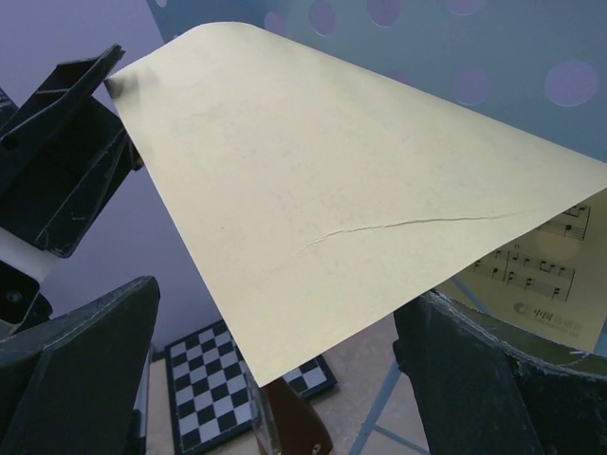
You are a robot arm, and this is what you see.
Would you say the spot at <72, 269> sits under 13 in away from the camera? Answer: Nope
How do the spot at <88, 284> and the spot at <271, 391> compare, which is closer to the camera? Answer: spot at <271, 391>
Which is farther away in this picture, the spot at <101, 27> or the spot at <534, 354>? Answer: spot at <101, 27>
